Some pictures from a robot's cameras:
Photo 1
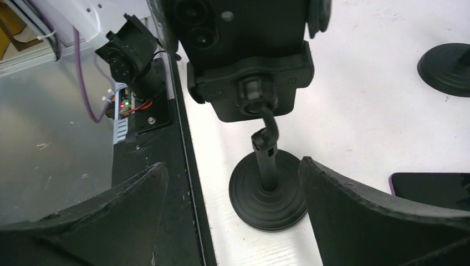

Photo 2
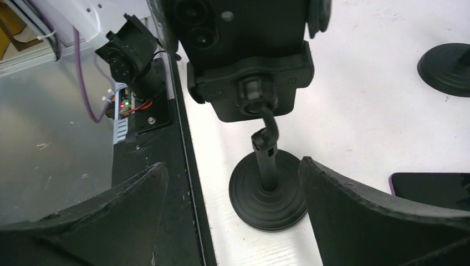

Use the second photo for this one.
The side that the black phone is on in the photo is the right.
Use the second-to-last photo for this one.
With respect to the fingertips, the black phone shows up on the right side of the frame.
